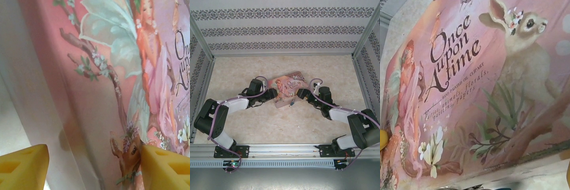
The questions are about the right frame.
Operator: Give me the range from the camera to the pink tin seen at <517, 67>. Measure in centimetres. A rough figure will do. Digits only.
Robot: 10
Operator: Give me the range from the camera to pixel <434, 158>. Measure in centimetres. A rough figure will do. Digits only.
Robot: 14
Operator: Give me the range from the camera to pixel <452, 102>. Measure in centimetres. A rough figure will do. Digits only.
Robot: 14
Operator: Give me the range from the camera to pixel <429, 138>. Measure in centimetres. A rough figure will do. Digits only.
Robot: 15
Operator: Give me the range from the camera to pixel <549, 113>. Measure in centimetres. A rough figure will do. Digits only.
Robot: 8
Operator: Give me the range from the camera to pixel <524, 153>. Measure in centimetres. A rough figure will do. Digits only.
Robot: 8
